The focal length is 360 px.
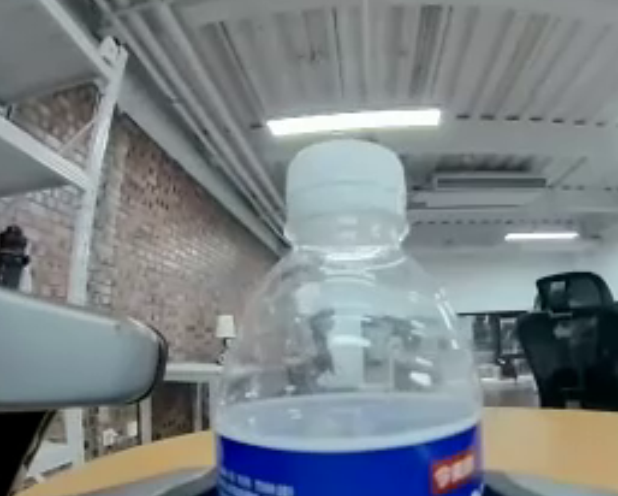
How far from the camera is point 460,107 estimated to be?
2761 mm

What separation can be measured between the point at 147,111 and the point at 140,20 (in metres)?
0.741

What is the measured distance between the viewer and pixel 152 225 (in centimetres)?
234.7

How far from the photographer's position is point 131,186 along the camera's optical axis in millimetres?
2122

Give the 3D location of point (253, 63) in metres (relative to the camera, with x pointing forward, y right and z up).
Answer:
(2.437, -0.401, 1.277)

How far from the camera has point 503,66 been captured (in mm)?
2245

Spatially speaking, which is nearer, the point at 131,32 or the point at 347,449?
the point at 347,449

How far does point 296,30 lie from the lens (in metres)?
2.144

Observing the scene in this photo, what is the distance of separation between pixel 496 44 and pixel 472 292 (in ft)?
9.722

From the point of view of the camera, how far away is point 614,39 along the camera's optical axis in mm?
1758

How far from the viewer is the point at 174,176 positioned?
2.623 metres

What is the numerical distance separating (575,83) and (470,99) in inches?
33.21

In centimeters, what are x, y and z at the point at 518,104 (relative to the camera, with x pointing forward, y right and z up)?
(262.1, 167.7, 122.6)

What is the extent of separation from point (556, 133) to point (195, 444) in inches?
137.93

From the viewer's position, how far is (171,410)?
227.3 cm

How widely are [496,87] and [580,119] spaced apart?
981mm

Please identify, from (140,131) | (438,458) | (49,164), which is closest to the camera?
(438,458)

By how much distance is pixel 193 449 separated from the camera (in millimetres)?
500

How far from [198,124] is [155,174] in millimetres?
480

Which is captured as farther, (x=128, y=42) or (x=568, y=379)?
(x=128, y=42)

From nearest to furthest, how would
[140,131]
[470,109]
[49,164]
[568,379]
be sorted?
1. [49,164]
2. [568,379]
3. [140,131]
4. [470,109]

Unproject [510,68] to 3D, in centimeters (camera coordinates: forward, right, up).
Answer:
(224.9, 139.5, 132.5)

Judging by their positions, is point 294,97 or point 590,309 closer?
point 590,309
